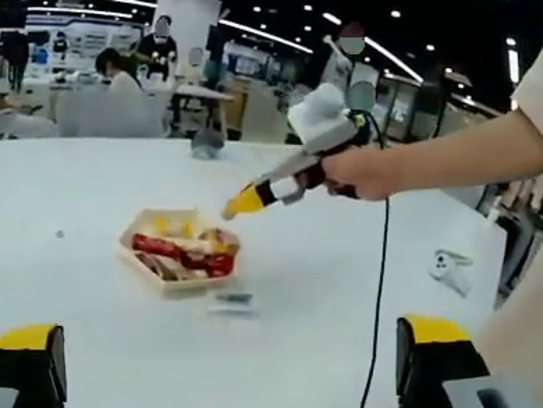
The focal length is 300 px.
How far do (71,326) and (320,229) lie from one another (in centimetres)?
59.2

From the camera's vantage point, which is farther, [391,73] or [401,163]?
[391,73]

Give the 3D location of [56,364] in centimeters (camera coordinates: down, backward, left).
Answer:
(5.6, -6.8, 6.8)

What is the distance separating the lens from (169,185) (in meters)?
0.726

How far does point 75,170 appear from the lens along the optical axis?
0.645 m

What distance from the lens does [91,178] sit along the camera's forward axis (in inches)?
24.94

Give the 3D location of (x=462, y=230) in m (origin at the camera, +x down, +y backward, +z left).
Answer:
(0.121, -1.070, -0.827)

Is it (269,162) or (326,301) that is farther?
(269,162)

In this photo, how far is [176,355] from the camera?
12.23 inches

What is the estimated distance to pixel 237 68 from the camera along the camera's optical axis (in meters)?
5.206

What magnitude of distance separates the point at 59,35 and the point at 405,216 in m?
6.306

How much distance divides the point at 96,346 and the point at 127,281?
0.415 feet

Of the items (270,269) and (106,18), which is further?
(106,18)

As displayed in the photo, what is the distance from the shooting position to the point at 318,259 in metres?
0.606

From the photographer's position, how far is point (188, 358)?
1.030 feet

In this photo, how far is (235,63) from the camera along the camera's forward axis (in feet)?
16.970

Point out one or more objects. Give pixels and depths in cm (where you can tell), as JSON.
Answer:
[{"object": "cable", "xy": [375, 346]}, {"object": "white clip", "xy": [451, 272], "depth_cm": 64.5}, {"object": "small packet", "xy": [233, 298], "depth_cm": 43.2}, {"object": "tray", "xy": [138, 237], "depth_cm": 46.1}]

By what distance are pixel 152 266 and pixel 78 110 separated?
83.6cm
